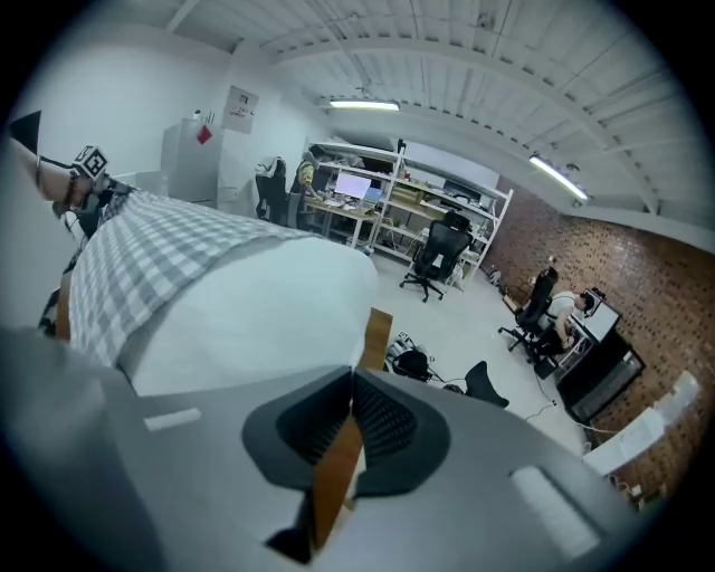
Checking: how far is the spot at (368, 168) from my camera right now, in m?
Maybe 3.669 m.
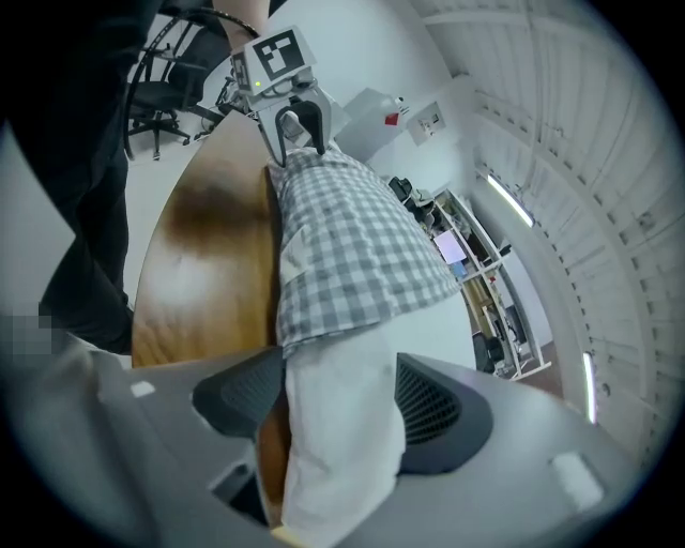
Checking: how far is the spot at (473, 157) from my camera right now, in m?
Maybe 2.072 m.
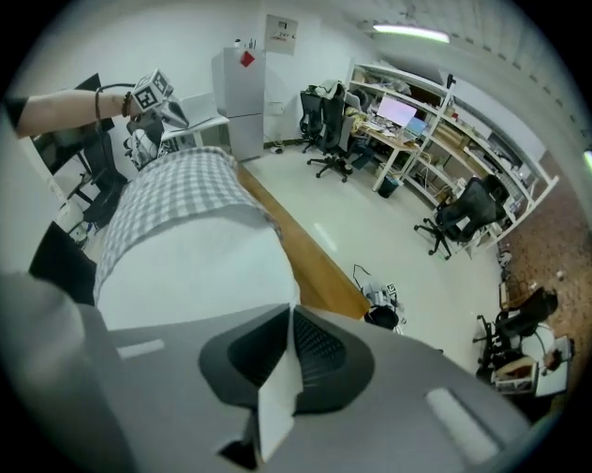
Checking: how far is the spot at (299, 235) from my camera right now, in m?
Maybe 0.404 m.
